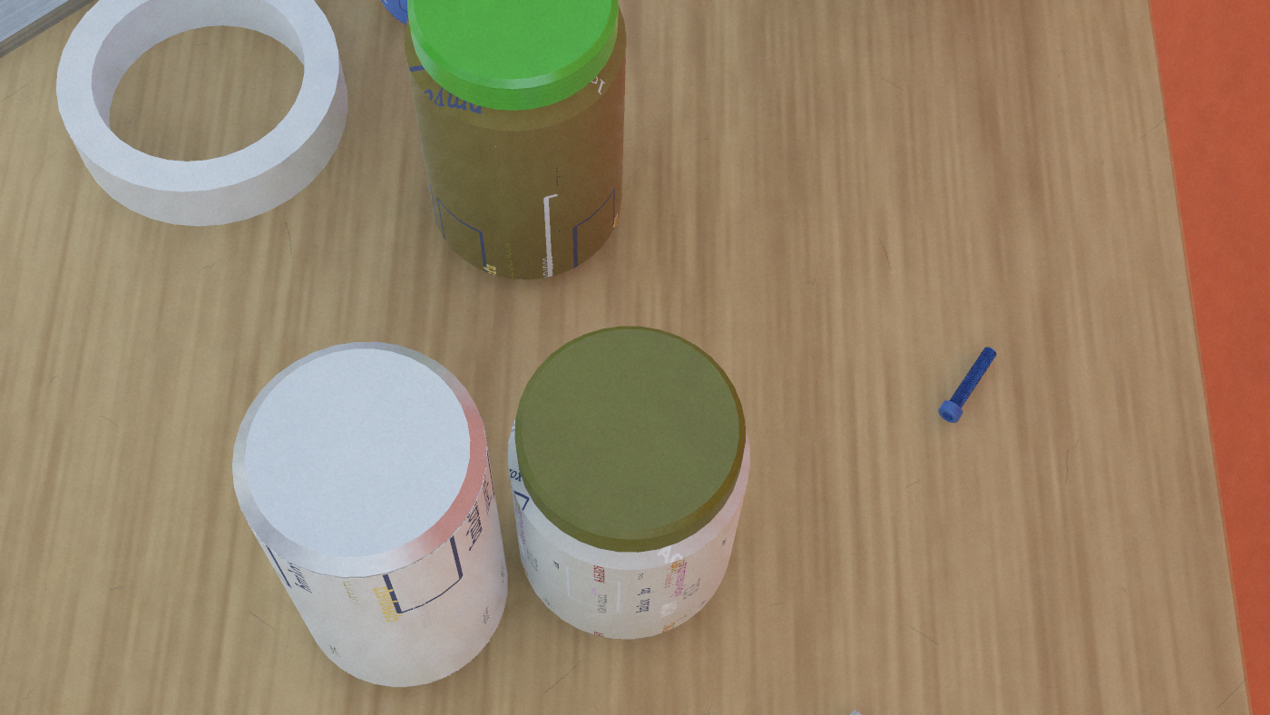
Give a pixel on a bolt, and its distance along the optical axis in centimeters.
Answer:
(966,386), 56.3 centimeters

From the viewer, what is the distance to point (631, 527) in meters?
0.44

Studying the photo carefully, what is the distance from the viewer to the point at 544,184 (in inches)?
20.51

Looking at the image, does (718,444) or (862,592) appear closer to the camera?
(718,444)

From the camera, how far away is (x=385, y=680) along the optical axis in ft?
1.67

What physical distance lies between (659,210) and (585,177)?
0.07 m

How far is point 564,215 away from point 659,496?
0.13 metres

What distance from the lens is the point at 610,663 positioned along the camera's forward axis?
20.66 inches

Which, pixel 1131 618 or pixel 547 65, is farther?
pixel 1131 618

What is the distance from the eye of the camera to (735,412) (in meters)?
0.46

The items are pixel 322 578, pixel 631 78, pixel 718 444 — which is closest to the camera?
pixel 322 578

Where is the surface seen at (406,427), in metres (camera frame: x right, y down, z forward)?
(-0.059, 0.018, 0.426)

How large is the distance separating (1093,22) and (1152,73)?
0.03m

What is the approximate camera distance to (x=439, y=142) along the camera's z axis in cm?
51.5

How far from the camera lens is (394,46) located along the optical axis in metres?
0.62

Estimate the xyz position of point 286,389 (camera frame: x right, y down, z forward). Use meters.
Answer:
(-0.092, 0.008, 0.430)

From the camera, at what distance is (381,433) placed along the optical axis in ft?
1.40

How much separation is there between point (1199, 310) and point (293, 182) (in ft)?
2.85
